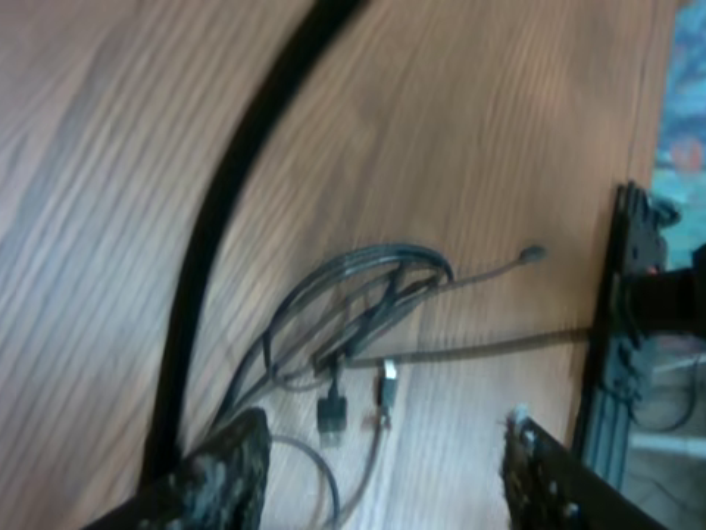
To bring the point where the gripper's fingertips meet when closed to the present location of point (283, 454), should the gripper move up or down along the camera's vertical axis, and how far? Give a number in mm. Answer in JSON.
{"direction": "down", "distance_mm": 93}

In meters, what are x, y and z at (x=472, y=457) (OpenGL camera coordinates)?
(0.100, -0.159, -0.388)

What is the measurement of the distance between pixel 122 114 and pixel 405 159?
0.214m

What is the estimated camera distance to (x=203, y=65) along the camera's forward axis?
349mm

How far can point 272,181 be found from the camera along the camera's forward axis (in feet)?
1.166

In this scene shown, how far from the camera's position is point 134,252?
0.307 metres

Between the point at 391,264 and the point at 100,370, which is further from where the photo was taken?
the point at 391,264

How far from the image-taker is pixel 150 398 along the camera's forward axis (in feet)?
0.974

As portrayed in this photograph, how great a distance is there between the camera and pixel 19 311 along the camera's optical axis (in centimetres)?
27.8

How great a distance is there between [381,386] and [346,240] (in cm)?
11.5

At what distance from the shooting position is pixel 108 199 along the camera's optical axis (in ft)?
1.006

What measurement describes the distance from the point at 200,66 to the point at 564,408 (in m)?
0.427

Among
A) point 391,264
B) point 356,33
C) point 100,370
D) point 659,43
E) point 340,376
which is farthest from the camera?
point 659,43

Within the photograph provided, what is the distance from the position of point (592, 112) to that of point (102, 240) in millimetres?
529

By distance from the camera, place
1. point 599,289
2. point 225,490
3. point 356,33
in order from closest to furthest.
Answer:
point 225,490, point 356,33, point 599,289

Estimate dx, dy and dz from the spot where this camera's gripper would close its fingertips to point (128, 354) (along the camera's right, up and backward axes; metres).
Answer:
(-0.140, -0.019, -0.201)

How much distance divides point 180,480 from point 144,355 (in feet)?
0.841

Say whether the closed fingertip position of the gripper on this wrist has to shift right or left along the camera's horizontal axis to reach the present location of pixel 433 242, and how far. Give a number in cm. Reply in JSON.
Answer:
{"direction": "right", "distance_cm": 6.2}

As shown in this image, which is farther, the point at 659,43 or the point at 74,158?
the point at 659,43

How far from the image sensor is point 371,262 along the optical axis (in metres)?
0.379

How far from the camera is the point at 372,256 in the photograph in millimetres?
381

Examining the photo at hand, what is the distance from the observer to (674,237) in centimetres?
125.2

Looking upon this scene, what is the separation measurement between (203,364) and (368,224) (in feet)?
0.526

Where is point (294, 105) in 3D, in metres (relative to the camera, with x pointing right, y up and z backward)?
(-0.044, 0.123, -0.375)

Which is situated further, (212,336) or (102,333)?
(212,336)

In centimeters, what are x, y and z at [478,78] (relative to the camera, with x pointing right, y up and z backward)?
(12.7, 18.7, -47.0)

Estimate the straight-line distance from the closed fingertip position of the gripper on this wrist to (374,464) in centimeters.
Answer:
27.9
